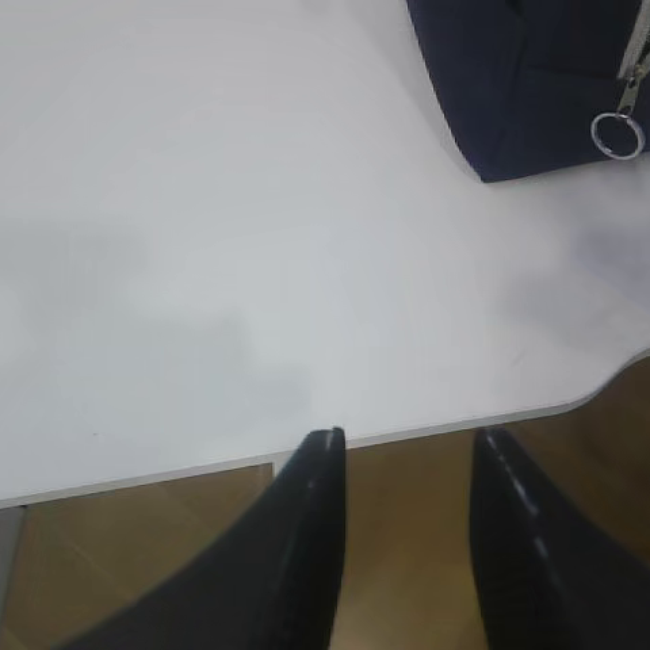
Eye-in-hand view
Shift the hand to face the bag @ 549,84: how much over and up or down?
Translate 3 inches to the right and 2 inches up.

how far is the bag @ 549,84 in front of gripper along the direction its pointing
11 inches along the approach axis.

